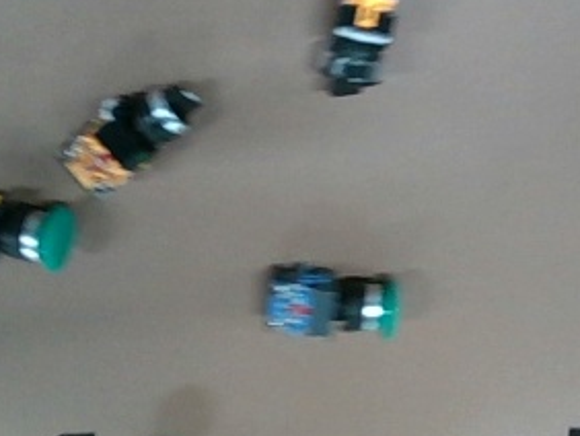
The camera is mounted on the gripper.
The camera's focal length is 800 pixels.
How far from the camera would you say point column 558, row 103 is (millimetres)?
I'd estimate 448 millimeters.
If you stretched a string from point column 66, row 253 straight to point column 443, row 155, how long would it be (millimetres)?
About 227 millimeters apart.
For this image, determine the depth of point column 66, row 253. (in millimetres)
It's roughly 484 millimeters from the lens.
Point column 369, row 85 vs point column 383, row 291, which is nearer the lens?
Point column 369, row 85 is in front.
